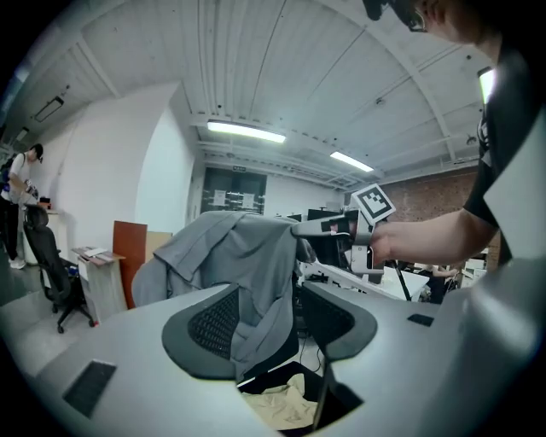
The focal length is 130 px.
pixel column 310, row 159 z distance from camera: 3.16 meters.
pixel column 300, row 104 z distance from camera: 1.53 meters.
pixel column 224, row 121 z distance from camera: 1.53 meters.
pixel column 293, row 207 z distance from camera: 4.25 meters.
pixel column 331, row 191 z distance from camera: 4.68 meters.
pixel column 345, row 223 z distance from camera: 0.21 meters.
